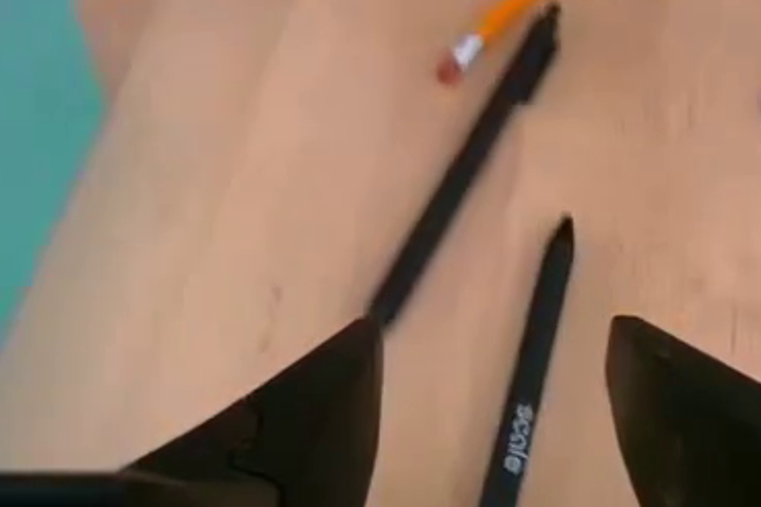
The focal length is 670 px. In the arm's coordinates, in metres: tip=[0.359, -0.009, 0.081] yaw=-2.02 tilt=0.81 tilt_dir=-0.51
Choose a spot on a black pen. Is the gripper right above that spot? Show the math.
Black pen: at (537, 52)
Going straight down, the gripper lands at: (453, 441)
Offset right in the picture ~ 0.031 m
Offset up in the picture ~ 0.135 m
Picture right, in the arm's axes = (cos(yaw), sin(yaw)) = (cos(-2.02), sin(-2.02)) = (-0.434, -0.901)
Picture up, in the arm's axes = (-sin(yaw), cos(yaw)) = (0.901, -0.434)
Move = offset right * picture right + offset up * picture up = 0.031 * (-0.434, -0.901) + 0.135 * (0.901, -0.434) = (0.108, -0.087) m
Goal = tip + move = (0.359, -0.009) + (0.108, -0.087) = (0.467, -0.096) m
Distance to move = sqrt(0.108**2 + (-0.087)**2) = 0.139 m
Lined up (within 0.02 m)? 0.139 >= 0.02, so no
